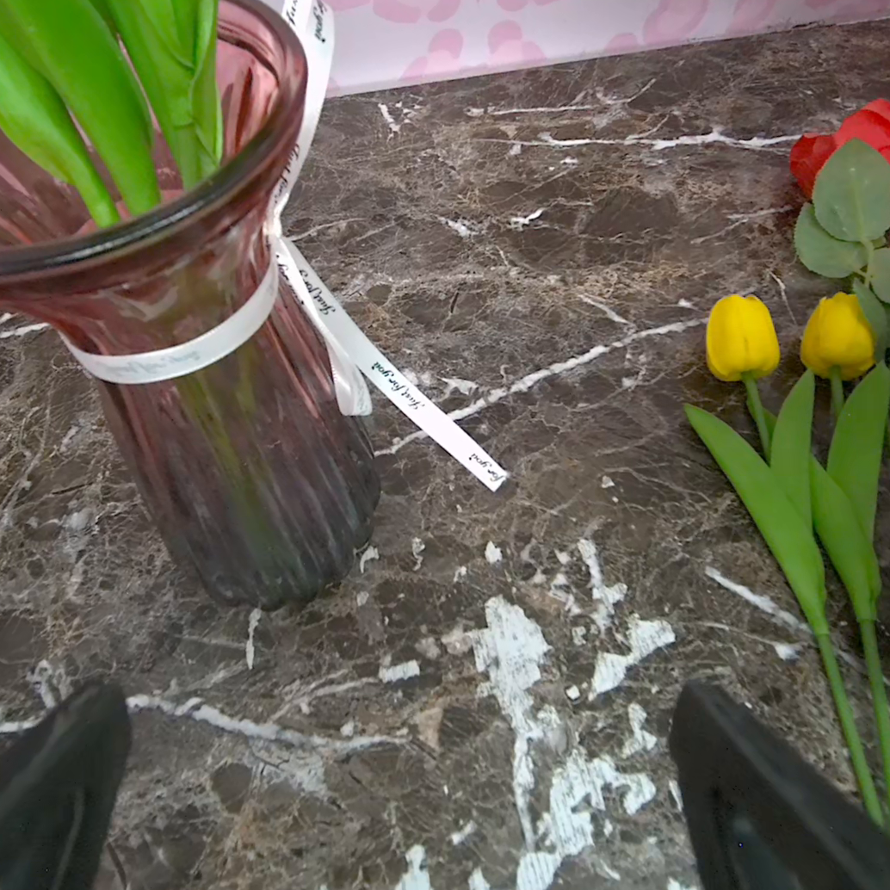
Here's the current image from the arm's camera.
Input: Would moving the red rose at (868, 138) a bit to the right, as the camera sees it, bring it sideways closer to the ribboned vase at (216, 370)?
Output: no
Input: Measuring in pixels up from the bottom edge of the photo, is the red rose at (868, 138) at a lesser height than the ribboned vase at (216, 370)?
Output: no
Input: A box must be placed so both the red rose at (868, 138) and the ribboned vase at (216, 370) are to its left in the image. Which one should it sit just beside, the red rose at (868, 138) or the ribboned vase at (216, 370)?
Output: the red rose
Input: Pulling a blind down over this picture from the top, which disappears first: the ribboned vase at (216, 370) or the red rose at (868, 138)?
Output: the red rose
